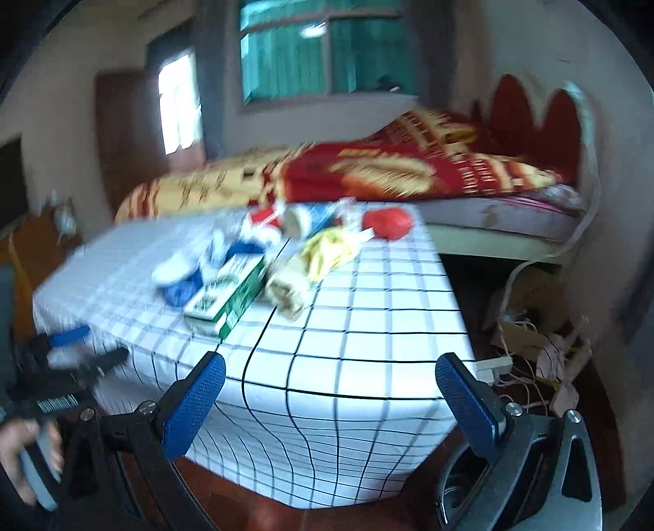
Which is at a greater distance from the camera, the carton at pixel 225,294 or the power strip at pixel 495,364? It's the power strip.
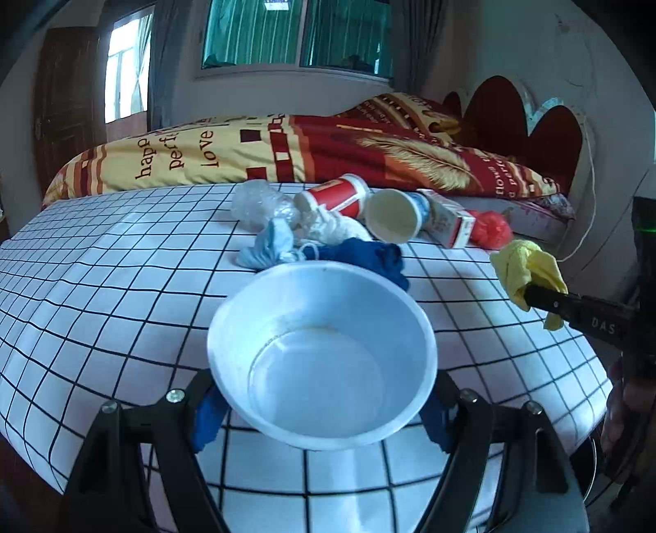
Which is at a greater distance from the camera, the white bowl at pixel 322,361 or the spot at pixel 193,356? It's the spot at pixel 193,356.
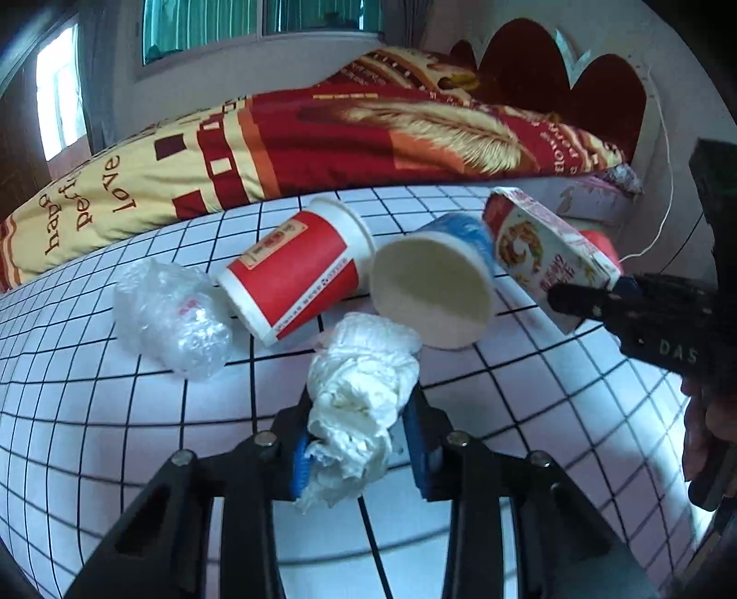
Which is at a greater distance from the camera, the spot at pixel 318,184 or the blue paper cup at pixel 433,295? It's the spot at pixel 318,184.
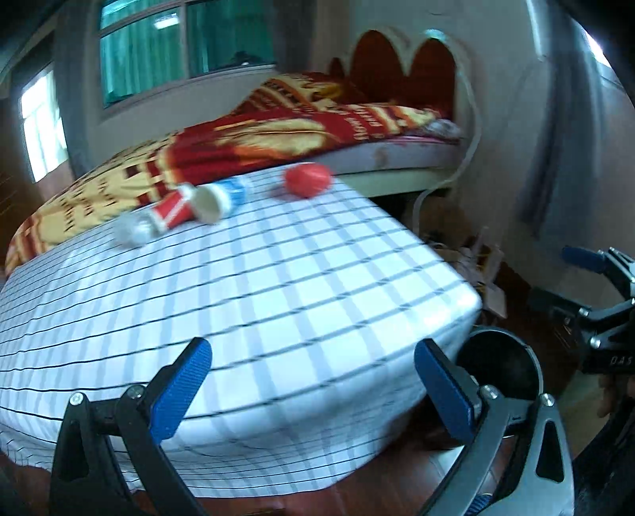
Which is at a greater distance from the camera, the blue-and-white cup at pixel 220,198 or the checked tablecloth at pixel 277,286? It's the blue-and-white cup.
